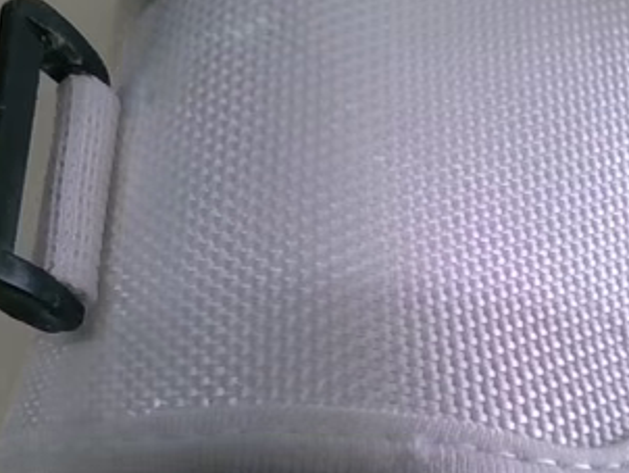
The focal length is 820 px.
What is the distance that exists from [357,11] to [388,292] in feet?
0.11

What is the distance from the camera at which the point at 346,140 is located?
0.268ft

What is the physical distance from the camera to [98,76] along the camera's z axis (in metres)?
0.09

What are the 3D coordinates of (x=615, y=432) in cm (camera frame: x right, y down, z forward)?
(2.8, 1.8, 7.5)

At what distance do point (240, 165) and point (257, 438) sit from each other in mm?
28

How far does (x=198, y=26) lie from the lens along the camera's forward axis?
9.2cm

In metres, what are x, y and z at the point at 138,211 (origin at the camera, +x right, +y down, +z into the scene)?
(-0.018, -0.002, 0.082)

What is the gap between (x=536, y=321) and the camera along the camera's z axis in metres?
0.08

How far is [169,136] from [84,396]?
0.094ft

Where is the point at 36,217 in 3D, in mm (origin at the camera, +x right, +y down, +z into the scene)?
(-29, -2, 82)

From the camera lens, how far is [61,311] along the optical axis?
0.07m

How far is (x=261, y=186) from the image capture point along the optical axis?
0.261ft

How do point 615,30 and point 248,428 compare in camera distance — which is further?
point 615,30

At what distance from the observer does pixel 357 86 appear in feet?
0.28

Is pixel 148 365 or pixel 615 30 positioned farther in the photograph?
pixel 615 30

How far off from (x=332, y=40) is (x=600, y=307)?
0.04 meters

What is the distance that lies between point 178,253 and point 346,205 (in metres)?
0.02

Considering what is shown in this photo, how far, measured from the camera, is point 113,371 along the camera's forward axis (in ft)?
0.24

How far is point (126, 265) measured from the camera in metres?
0.08

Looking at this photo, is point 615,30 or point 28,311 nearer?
point 28,311
